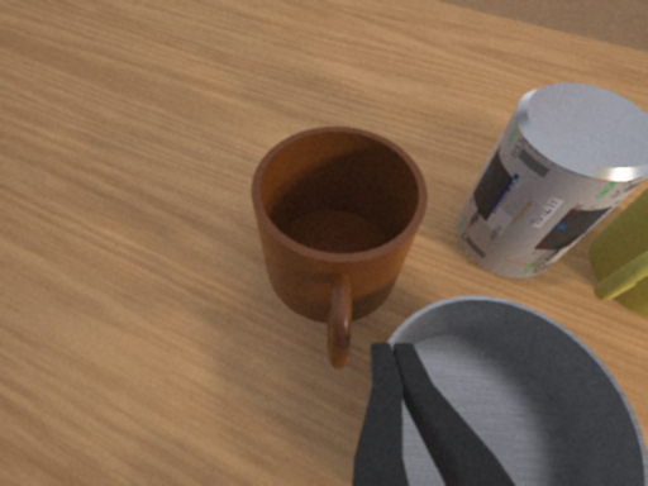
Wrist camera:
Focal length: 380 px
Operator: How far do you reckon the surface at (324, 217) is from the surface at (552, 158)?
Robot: ~15.3 cm
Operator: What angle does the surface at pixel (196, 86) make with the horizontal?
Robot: ~0 deg
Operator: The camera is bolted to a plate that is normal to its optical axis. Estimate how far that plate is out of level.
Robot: ~33 deg
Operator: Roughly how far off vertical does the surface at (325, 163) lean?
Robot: ~0 deg
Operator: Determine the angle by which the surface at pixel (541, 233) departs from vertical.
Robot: ~0 deg
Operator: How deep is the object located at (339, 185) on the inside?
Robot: ~7.7 cm
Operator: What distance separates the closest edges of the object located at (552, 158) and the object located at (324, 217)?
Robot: ~4.8 cm
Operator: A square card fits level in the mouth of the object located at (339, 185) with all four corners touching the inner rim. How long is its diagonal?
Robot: ~8.6 cm
